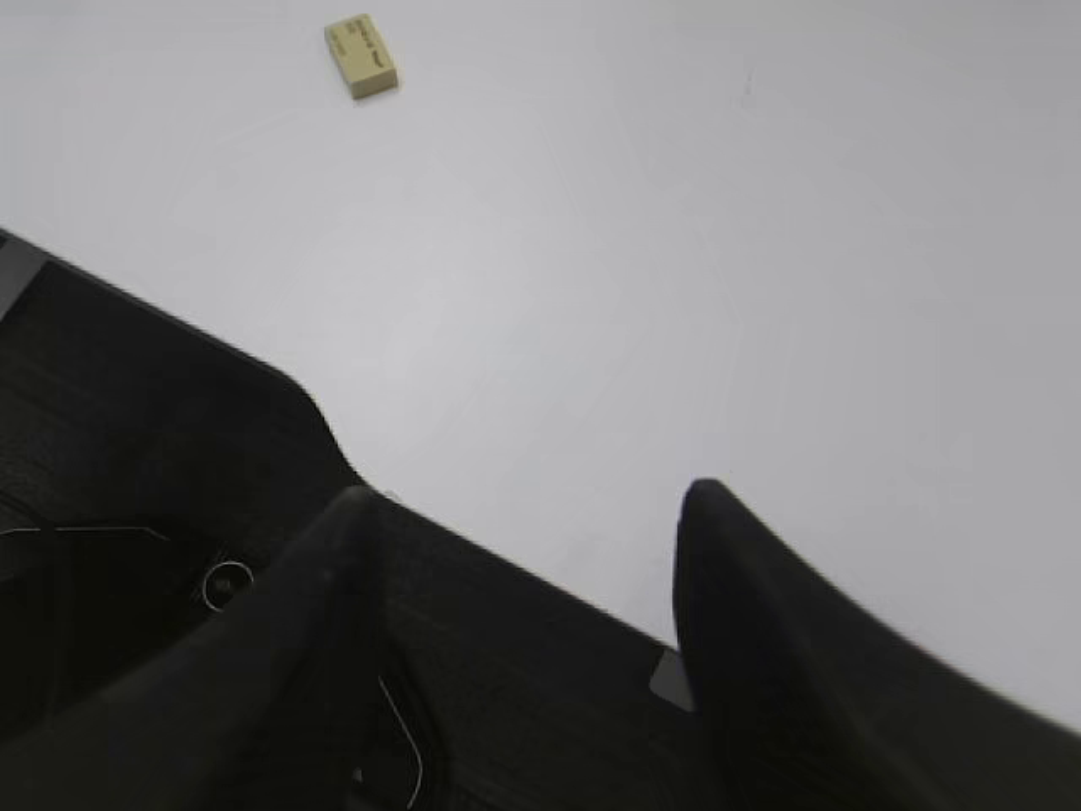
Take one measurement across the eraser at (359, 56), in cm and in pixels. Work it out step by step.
Physical size ≈ 2.2 cm
Opposite edges: (338, 67), (384, 45)
Size in the image = √((384 − 338)² + (67 − 45)²) = 51 px
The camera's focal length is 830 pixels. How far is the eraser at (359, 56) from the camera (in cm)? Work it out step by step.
Depth = focal length × physical size ÷ size in the image = 830 × 2.2 ÷ 51 = 35.8 cm
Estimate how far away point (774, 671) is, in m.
0.08
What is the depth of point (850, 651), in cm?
7.7
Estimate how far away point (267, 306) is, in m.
0.33
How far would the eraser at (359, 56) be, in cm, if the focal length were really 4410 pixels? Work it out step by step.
Depth = focal length × physical size ÷ size in the image = 4410 × 2.2 ÷ 51 = 190.2 cm
